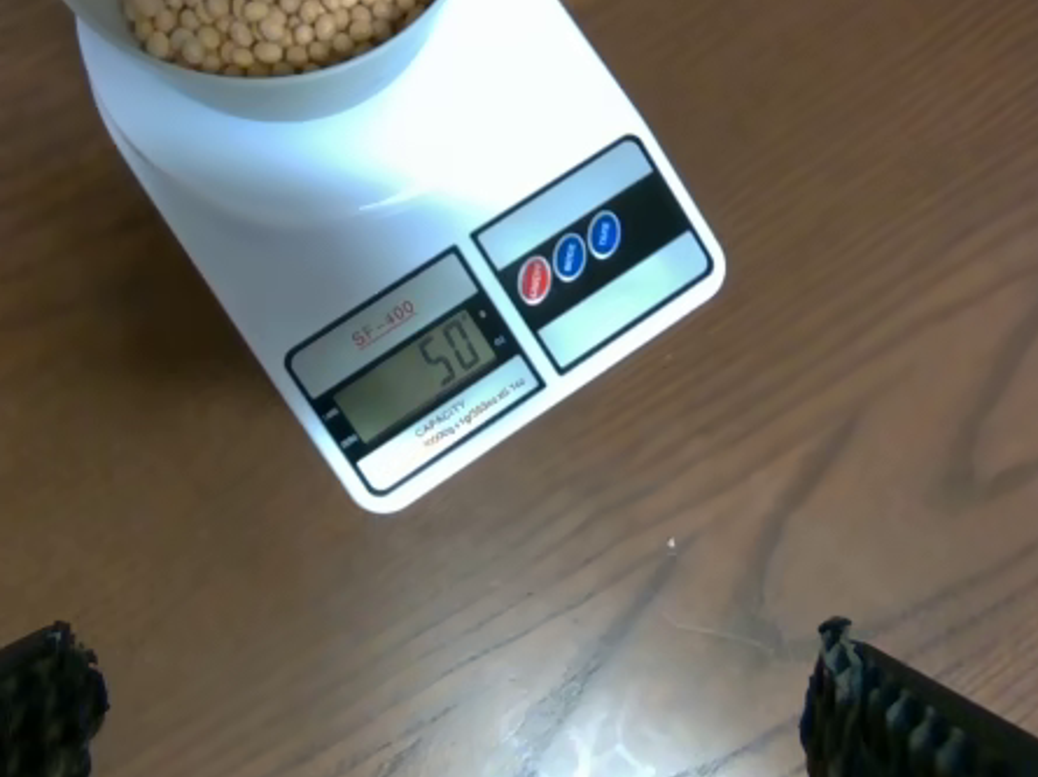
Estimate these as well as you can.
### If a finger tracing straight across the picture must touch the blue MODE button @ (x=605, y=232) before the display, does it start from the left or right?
Right.

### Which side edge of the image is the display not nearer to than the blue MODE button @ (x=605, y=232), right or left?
Right.

